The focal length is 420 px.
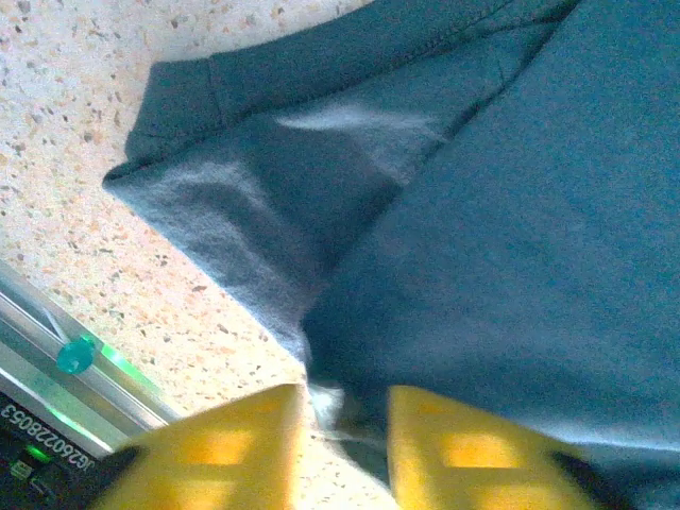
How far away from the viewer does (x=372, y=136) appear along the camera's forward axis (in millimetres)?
118

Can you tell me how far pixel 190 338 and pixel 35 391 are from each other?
7.8cm

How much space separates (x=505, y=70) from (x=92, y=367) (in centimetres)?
20.0

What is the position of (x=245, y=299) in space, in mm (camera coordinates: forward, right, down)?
(135, -31, 15)

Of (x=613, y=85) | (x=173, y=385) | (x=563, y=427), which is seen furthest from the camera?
(x=173, y=385)

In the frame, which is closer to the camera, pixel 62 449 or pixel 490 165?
pixel 490 165

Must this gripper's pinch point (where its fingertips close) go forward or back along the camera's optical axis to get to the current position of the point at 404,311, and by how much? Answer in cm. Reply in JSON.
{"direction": "forward", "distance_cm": 3.3}

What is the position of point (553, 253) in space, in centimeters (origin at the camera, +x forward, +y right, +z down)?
(12.4, 6.4, 0.0)

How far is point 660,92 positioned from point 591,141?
0.069 ft

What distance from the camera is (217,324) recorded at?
0.505ft

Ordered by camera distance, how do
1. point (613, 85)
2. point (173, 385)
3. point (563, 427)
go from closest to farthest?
point (613, 85) < point (563, 427) < point (173, 385)

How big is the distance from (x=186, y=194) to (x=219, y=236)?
0.01 metres

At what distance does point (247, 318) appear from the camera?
0.15m

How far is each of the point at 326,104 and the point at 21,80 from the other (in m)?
0.09

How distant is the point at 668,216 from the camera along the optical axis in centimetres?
12.1

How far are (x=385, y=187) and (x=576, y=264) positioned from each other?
0.206 feet

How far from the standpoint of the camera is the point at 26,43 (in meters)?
0.12

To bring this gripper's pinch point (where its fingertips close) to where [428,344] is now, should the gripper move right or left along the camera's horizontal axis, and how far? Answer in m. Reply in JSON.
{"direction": "right", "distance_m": 0.026}

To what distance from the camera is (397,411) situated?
0.08 meters

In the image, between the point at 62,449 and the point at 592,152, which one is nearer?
the point at 592,152

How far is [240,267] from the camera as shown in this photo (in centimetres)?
13.0

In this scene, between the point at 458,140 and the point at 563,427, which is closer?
the point at 458,140

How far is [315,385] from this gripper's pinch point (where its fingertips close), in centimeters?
3.3

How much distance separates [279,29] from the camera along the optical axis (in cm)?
11.6

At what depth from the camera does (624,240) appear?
124mm

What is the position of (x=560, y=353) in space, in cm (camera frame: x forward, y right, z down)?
(13.2, 7.1, 3.2)

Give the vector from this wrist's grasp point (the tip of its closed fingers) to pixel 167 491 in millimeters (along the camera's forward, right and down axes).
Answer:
(-35, -26, 0)
